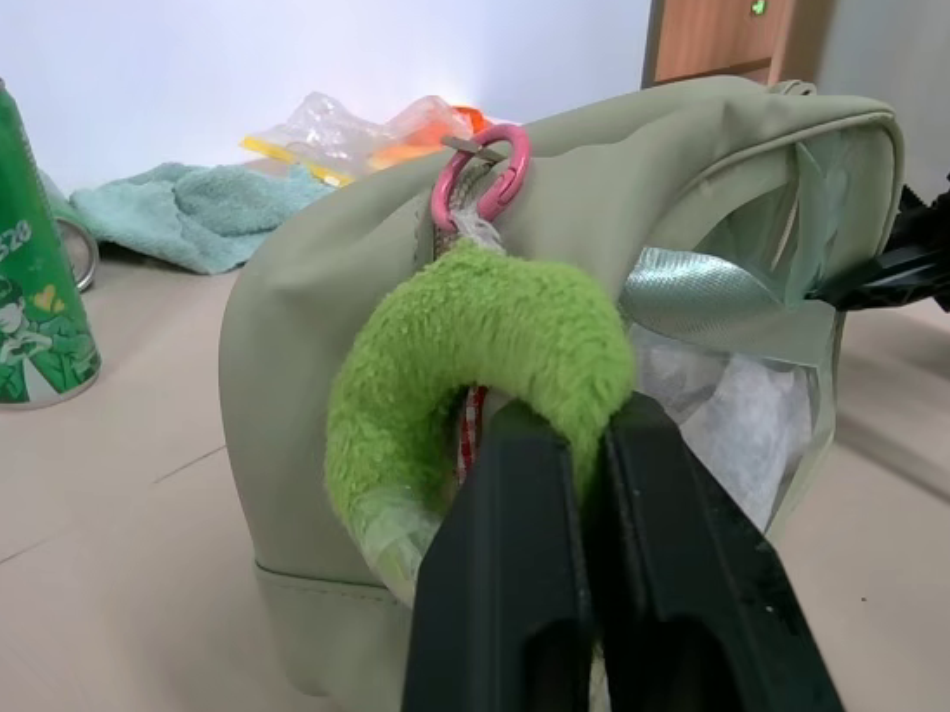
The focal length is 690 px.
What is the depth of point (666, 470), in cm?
6.9
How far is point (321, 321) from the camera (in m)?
0.12
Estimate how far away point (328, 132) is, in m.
0.55
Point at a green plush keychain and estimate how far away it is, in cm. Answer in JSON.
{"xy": [529, 330], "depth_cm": 8.4}
